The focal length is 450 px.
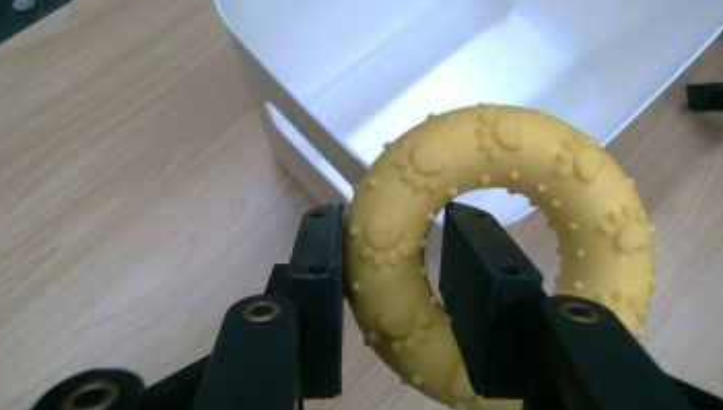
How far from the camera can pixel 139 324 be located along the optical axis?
0.949 ft

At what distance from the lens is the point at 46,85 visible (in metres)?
0.348

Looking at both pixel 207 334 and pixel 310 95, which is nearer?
pixel 207 334

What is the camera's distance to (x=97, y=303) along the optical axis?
0.958ft

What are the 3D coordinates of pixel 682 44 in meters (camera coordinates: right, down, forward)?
(0.202, -0.101, 0.286)

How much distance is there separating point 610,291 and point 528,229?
0.262 m

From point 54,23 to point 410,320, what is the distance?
0.427 meters

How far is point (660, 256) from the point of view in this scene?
1.080ft

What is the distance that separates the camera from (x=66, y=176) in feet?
1.057

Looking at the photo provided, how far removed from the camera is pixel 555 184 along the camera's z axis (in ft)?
0.272

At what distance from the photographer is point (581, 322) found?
2.61 inches

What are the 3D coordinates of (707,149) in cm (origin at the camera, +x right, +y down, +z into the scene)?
(27.7, -4.4, 36.3)

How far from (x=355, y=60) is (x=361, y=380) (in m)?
0.238

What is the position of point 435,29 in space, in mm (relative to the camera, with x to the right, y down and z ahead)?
(62, -146, 377)

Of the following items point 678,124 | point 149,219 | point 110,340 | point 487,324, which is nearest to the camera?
point 487,324

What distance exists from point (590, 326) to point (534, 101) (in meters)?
0.330

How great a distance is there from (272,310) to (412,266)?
28 millimetres

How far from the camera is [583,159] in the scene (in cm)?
8.1

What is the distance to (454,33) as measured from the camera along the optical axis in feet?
1.240

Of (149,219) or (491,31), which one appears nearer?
(149,219)

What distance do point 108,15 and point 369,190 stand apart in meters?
0.395

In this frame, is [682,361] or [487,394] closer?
[487,394]

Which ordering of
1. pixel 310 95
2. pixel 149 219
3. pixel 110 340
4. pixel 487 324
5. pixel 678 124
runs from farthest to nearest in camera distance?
pixel 678 124 > pixel 310 95 > pixel 149 219 > pixel 110 340 > pixel 487 324
